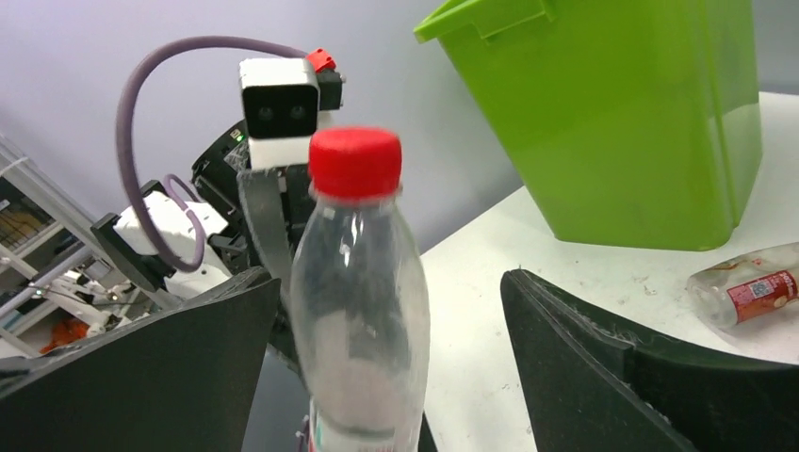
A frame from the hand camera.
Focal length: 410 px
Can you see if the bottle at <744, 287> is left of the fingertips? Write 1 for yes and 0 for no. 0
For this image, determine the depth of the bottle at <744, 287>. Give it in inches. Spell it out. fifteen inches
